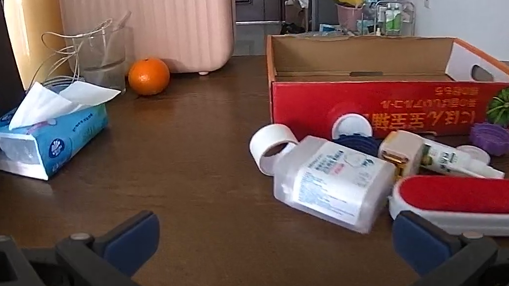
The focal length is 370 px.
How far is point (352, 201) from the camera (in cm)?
26.3
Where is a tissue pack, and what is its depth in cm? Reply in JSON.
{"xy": [47, 135], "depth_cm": 33.9}
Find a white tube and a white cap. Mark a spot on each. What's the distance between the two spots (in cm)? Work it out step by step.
White tube: pixel (453, 162), depth: about 32.3 cm
White cap: pixel (351, 126), depth: about 38.5 cm
Offset across the image: about 9.6 cm
Depth offset = 38.5 - 32.3 = 6.2 cm
Distance = sqrt(offset across the image^2 + depth offset^2) = sqrt(9.6^2 + 6.2^2) = 11.4 cm
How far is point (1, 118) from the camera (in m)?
0.35
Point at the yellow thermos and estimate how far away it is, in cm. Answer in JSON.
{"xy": [32, 3], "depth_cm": 54.4}
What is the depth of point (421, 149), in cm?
33.0
